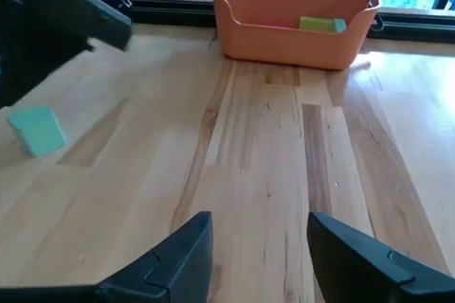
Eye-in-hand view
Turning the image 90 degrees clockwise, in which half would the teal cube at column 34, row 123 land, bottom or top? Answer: top
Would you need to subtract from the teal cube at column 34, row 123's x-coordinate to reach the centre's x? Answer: no
